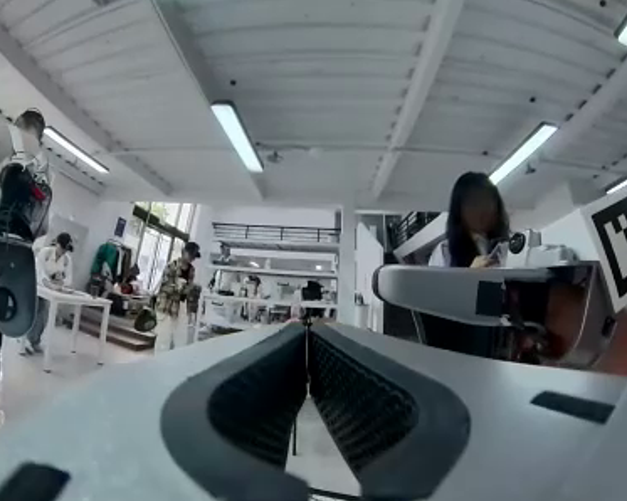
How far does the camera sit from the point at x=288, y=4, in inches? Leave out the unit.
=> 48.0
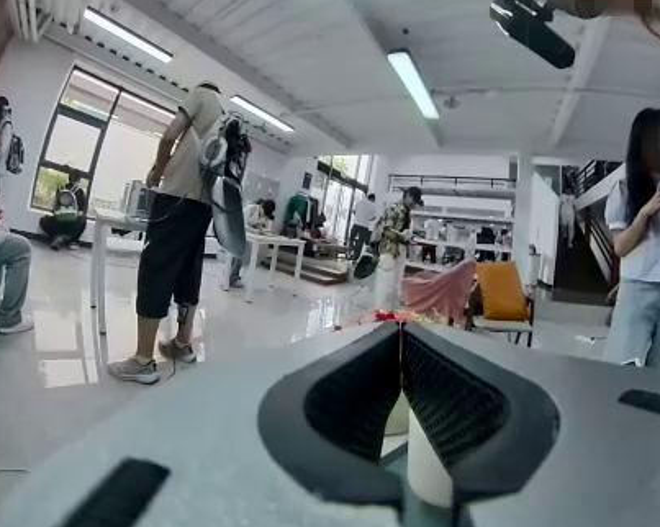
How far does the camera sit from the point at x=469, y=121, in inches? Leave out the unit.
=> 111.6
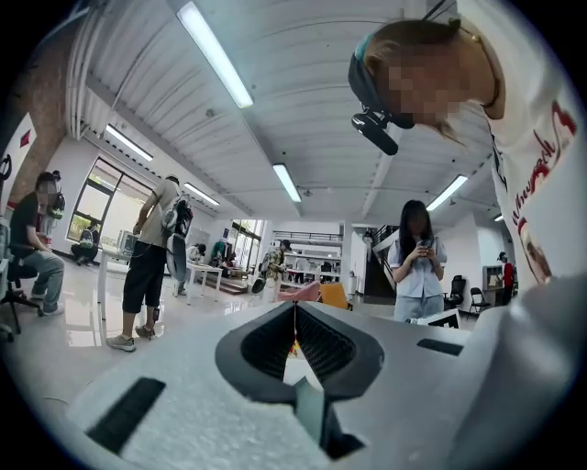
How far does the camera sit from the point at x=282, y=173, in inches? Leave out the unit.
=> 88.1
